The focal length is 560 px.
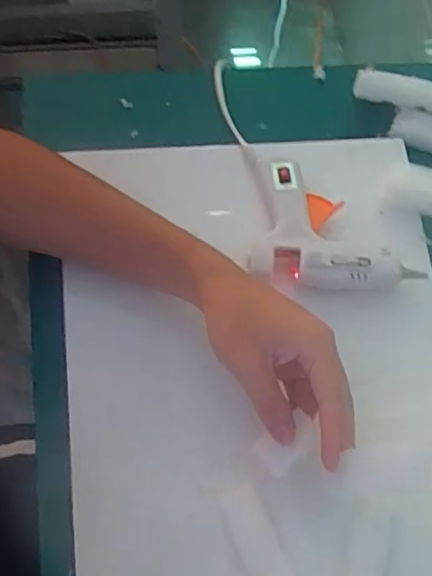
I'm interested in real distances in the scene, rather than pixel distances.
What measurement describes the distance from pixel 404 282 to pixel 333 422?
155mm

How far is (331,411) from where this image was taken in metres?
0.34

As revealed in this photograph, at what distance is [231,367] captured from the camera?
1.180 ft

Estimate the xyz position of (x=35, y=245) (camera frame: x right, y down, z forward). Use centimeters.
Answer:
(-13.2, -2.8, 43.8)

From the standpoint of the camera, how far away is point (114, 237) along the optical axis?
406 millimetres

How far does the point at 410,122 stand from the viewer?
530 mm

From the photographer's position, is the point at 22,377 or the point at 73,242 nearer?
the point at 73,242

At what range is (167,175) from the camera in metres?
0.50

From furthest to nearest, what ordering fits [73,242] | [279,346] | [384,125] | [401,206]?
[384,125], [401,206], [73,242], [279,346]

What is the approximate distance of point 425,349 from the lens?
0.43 meters

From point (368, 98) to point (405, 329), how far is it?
0.23 meters

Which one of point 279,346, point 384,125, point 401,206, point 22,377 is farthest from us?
point 22,377

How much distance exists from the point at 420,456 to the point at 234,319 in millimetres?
177

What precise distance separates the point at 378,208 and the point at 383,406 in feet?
0.56

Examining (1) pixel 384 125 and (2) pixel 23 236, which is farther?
(1) pixel 384 125

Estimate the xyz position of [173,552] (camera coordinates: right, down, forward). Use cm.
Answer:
(-3.0, 18.2, 36.5)

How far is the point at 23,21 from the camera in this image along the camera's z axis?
1361 mm

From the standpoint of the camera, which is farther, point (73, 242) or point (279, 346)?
point (73, 242)

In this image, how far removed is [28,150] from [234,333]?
0.20 m

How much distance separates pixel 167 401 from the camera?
41.6 centimetres

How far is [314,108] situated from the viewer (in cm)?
54.6

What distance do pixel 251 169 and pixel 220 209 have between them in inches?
1.72

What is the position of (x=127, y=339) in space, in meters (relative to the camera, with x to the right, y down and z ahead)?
(-0.066, 0.041, 0.429)
